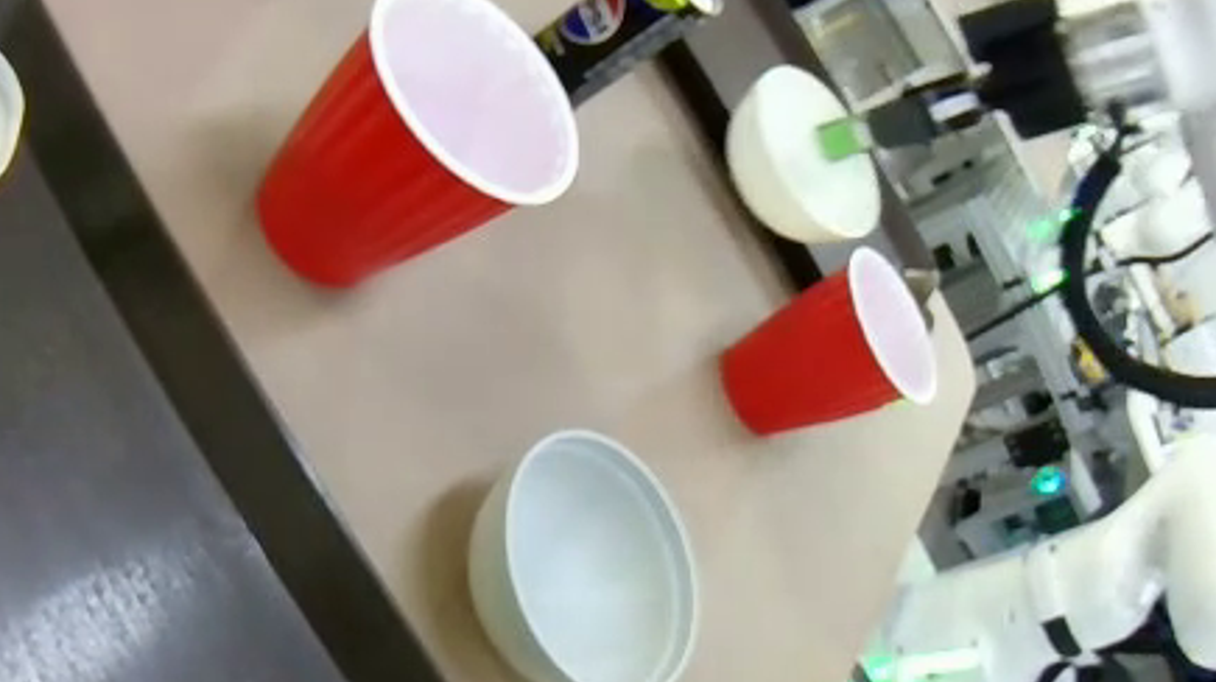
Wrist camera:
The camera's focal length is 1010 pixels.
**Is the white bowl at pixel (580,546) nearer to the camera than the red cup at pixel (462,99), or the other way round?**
red cup

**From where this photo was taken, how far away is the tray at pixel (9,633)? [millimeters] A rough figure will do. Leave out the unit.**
262

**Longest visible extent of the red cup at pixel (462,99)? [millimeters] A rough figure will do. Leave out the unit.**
119

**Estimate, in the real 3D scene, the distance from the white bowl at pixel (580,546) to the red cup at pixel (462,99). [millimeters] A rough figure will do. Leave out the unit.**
202

